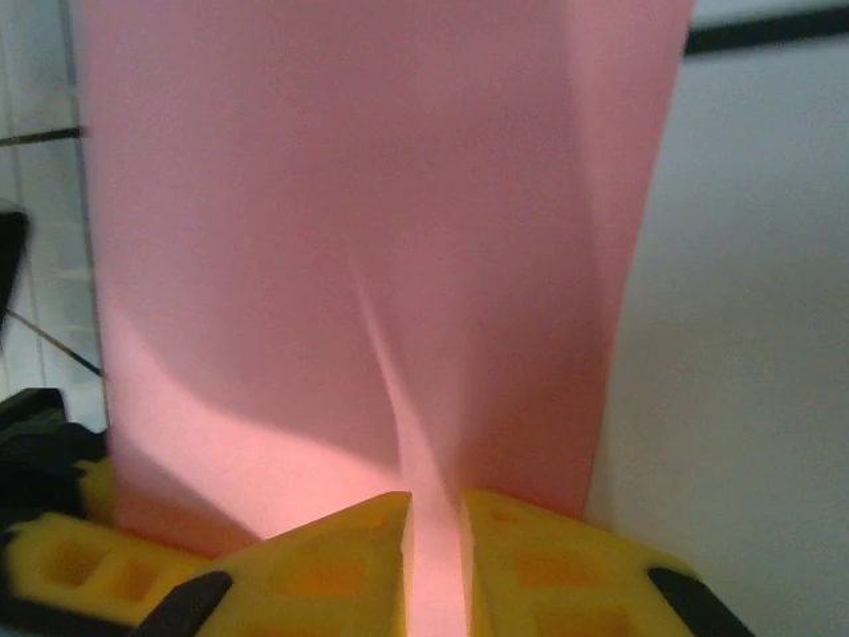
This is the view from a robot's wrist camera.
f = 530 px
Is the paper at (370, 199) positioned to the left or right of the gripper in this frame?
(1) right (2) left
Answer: (2)
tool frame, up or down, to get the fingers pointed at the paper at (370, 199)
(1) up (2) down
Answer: (1)
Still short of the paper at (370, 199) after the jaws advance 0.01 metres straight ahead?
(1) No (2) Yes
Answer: (2)
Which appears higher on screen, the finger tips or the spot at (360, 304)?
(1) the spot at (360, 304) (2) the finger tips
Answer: (1)
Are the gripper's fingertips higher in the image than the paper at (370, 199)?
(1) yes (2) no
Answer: (2)
